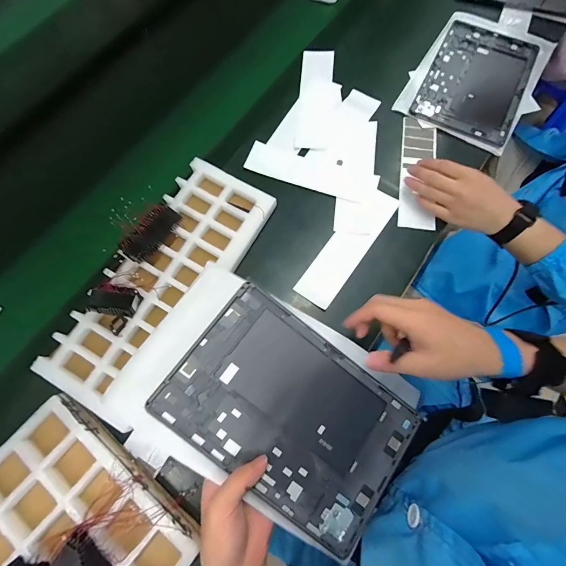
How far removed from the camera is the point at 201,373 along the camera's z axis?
13.12 inches

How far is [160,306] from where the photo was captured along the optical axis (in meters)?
0.44

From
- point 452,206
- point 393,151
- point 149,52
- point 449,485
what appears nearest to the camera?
point 449,485

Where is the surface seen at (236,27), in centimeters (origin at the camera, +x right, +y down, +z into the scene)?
(-9.6, -53.3, 66.0)

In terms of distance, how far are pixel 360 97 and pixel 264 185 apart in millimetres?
252

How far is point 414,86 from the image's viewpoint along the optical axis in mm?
570

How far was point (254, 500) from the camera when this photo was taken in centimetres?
31.4

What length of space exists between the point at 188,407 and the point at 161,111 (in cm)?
63.9

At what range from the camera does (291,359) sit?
353mm

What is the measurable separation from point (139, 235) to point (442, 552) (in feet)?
1.53

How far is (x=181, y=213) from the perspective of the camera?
19.03 inches

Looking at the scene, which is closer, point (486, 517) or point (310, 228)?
point (486, 517)

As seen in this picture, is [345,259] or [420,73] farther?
[420,73]

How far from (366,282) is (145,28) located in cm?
68.0

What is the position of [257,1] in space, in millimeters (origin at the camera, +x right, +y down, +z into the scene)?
(-53, -582, 656)

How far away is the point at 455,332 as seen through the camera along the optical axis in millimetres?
325

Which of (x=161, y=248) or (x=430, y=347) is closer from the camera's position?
(x=430, y=347)

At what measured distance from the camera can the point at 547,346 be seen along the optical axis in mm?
320

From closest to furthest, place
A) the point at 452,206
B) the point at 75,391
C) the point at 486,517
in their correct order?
the point at 486,517 < the point at 75,391 < the point at 452,206

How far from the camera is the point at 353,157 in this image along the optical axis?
531mm

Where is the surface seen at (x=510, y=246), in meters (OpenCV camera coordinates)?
(0.337, -0.055, 0.468)

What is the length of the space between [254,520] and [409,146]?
0.57 metres

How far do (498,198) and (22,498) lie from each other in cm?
71.6
